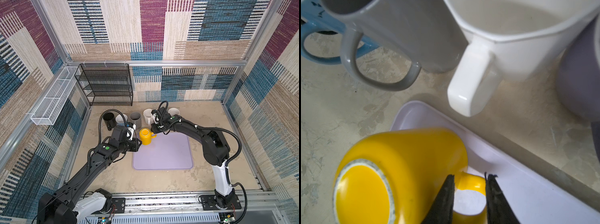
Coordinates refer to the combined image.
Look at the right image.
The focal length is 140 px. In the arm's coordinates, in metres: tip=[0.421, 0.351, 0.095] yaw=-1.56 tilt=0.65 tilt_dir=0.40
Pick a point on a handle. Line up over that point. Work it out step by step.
Handle: at (472, 182)
Spot straight below the gripper: (485, 160)
Offset right in the image ≈ -0.004 m
Offset up in the image ≈ -0.008 m
Image right, in the arm's axes = (cos(yaw), sin(yaw)) = (cos(-1.56), sin(-1.56)) = (0.011, -1.000)
Image up, in the arm's axes = (-sin(yaw), cos(yaw)) = (1.000, 0.011)
Move = offset right × image right + offset up × image up = -0.004 × (0.011, -1.000) + (-0.008) × (1.000, 0.011) = (-0.008, 0.004) m
Goal = tip + move = (0.421, 0.351) + (-0.008, 0.004) = (0.413, 0.355) m
Length of the move = √((-0.008)² + 0.004²) = 0.009 m
Lined up before moving (within 0.02 m)? 0.009 < 0.02, so yes
